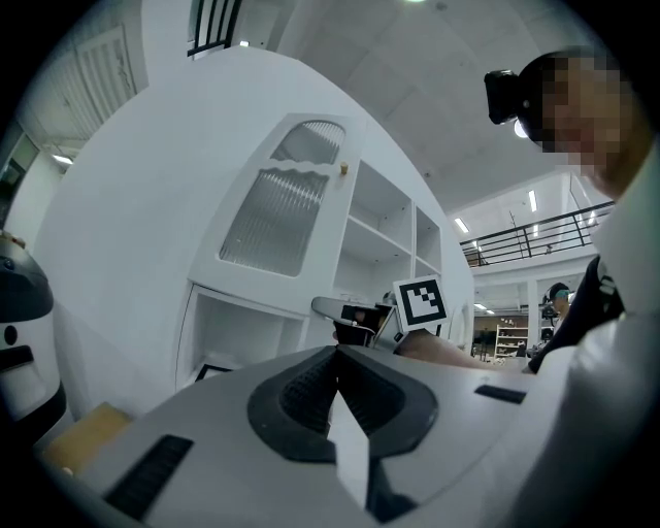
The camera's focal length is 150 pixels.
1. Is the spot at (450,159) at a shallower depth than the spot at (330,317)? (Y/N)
N.
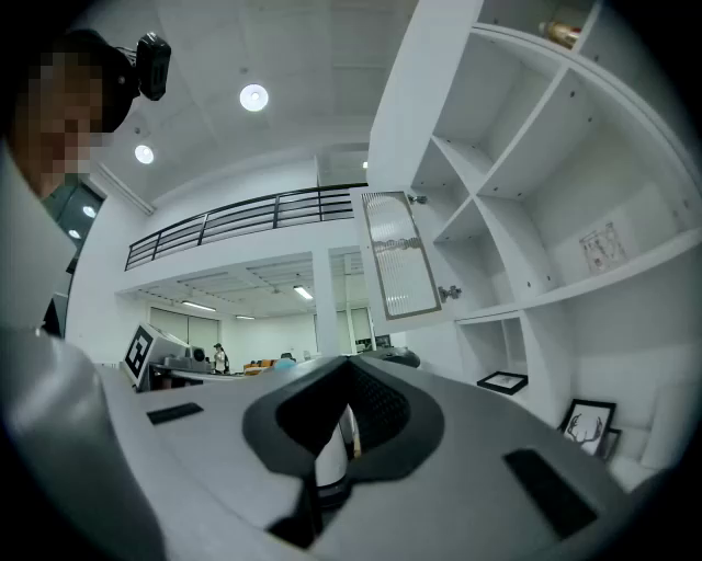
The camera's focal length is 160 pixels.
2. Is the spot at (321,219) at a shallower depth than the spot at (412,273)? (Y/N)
N.
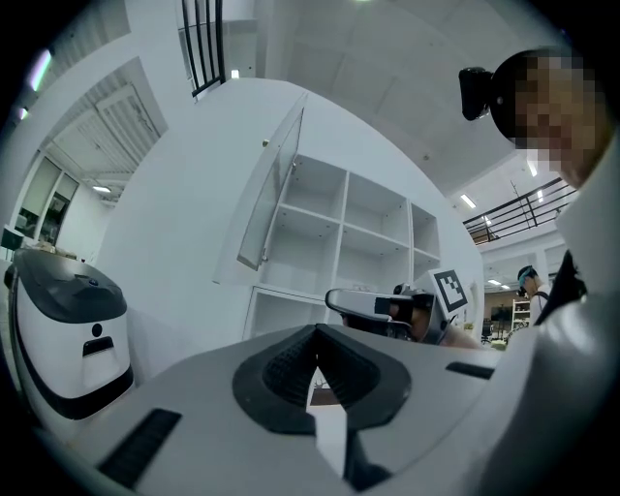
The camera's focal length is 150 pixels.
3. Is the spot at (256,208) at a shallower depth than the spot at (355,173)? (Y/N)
Y.
